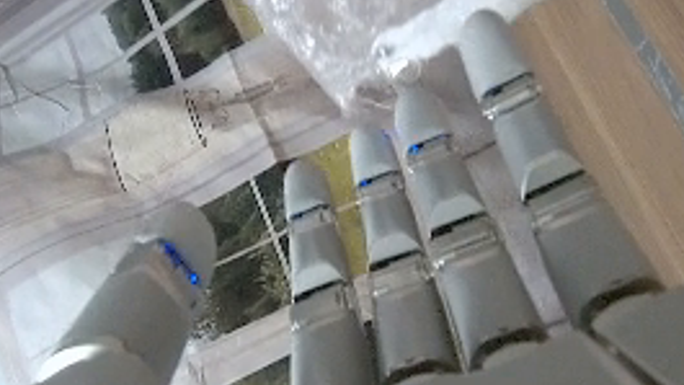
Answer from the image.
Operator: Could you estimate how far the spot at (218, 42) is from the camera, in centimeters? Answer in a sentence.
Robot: The camera sees the spot at (218, 42) at a depth of 75.4 cm.
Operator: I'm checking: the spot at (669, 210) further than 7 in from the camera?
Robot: Yes
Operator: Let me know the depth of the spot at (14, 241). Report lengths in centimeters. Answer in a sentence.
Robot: The distance from the camera to the spot at (14, 241) is 63.1 cm.
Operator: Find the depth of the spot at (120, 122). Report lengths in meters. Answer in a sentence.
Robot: Looking through the camera, the spot at (120, 122) is about 0.714 m away.
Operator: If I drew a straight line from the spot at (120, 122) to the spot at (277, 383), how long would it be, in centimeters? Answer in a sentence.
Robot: The Euclidean distance from the spot at (120, 122) to the spot at (277, 383) measures 37.9 cm.
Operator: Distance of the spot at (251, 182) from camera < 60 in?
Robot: Yes
